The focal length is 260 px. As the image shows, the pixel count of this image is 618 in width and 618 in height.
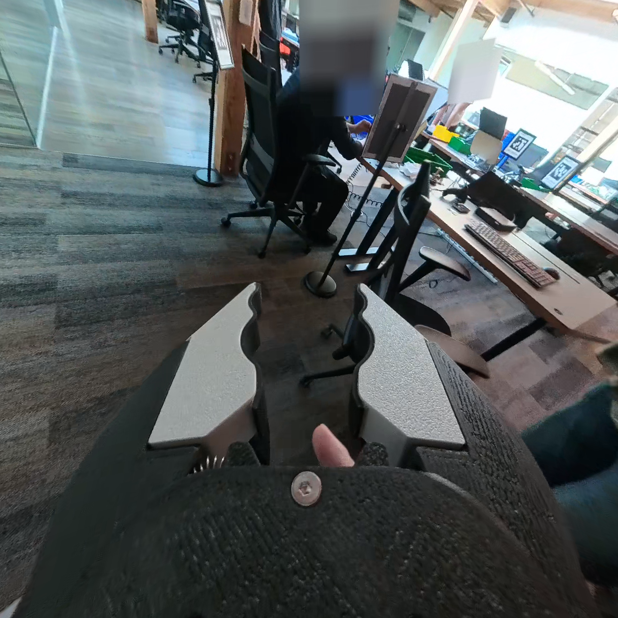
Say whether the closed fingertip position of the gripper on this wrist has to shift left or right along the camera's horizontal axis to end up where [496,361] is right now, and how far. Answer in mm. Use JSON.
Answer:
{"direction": "right", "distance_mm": 1402}

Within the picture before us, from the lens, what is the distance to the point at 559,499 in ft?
1.94

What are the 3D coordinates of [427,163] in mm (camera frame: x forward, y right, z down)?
(867, 396, -485)

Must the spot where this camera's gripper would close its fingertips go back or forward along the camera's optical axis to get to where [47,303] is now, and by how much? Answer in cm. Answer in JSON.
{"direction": "forward", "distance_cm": 102.6}

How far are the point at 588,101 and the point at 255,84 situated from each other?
5.48 m

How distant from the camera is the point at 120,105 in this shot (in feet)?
8.90

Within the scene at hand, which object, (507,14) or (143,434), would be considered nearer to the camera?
(143,434)

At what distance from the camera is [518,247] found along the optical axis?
1400 millimetres

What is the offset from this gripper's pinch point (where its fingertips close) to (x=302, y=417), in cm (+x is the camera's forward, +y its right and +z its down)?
(105.9, -3.1, 52.3)

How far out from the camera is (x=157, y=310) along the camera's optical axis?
132.9cm

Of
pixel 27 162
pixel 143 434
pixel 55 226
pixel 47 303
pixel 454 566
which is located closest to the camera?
pixel 454 566

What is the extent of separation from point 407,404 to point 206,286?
1.60m

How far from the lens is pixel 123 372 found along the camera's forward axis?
109.4 centimetres

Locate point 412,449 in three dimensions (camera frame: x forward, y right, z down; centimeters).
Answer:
(6.2, 2.5, 3.4)

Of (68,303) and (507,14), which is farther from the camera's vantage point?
(507,14)

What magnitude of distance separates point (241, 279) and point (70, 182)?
1.33m

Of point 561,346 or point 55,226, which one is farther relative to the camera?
point 561,346

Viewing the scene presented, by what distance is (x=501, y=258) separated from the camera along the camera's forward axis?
3.968 ft

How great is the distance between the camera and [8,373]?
38.13 inches

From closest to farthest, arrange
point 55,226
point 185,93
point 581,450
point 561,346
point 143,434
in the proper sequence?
point 143,434 < point 581,450 < point 55,226 < point 561,346 < point 185,93

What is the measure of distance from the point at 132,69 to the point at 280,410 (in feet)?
16.24

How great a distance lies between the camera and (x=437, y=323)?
1243mm

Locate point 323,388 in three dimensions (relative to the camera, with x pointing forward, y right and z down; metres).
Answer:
(1.348, 0.078, 0.411)

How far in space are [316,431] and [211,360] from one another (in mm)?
411

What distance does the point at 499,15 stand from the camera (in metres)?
4.59

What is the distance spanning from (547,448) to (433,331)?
1.398 ft

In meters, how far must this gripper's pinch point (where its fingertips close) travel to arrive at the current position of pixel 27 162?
2.62
